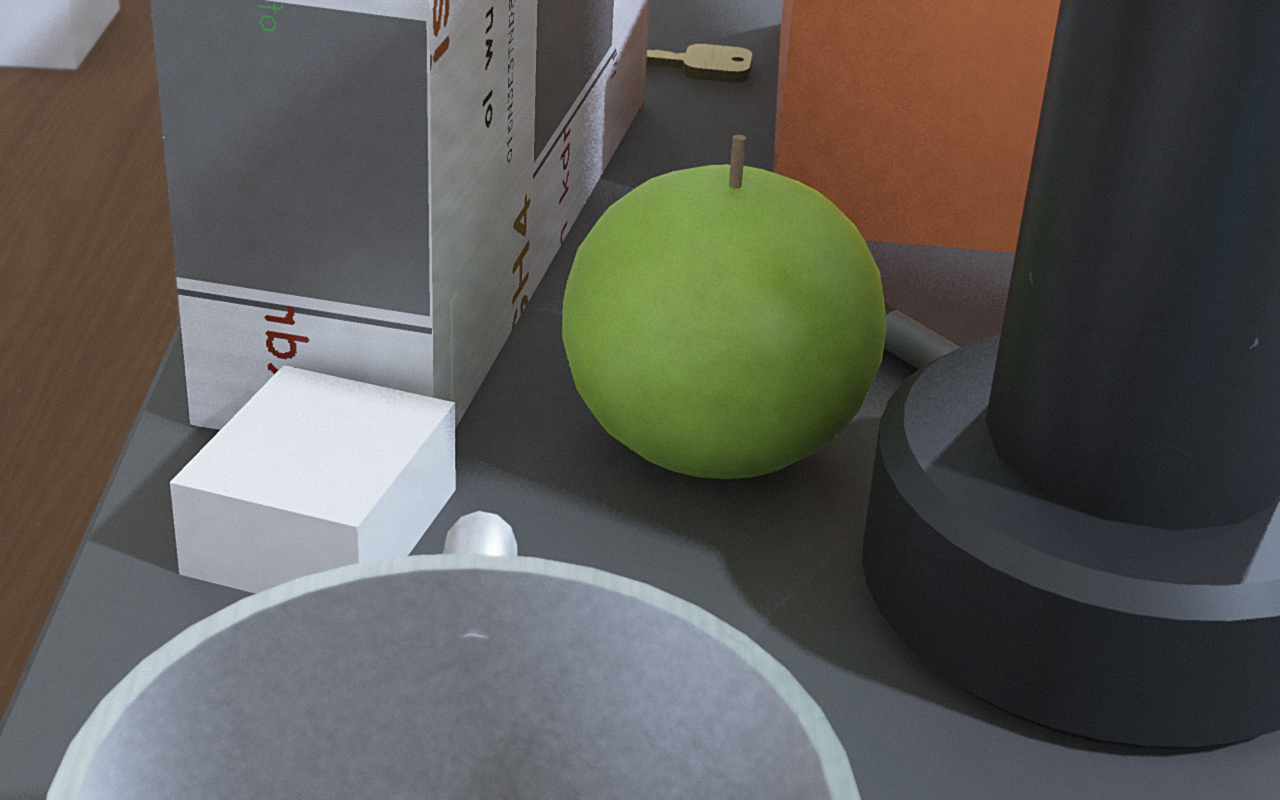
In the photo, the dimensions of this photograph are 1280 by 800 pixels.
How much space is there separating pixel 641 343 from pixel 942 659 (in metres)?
0.080

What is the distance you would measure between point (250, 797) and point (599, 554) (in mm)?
133

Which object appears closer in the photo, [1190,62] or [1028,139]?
[1190,62]

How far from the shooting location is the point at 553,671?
0.230 m

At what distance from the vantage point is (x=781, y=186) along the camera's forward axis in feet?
1.172

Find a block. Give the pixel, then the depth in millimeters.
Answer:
(313, 481), 331 millimeters

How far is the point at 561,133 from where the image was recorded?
43.9 centimetres

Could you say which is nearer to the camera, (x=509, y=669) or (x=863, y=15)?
(x=509, y=669)

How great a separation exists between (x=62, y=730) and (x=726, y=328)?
13.5 cm

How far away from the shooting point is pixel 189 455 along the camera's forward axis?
373 millimetres

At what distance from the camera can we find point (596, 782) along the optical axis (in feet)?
0.777

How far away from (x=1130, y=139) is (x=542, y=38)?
0.165 metres

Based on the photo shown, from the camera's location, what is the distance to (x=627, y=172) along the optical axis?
0.498m

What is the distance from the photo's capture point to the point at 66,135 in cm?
207.3

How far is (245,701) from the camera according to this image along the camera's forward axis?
21.8 cm

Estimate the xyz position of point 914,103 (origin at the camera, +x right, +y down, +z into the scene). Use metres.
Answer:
(0.068, -0.073, 0.450)

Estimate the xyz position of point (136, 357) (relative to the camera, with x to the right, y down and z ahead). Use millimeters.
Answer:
(-460, -39, 1673)

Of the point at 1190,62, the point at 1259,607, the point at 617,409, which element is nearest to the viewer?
the point at 1190,62
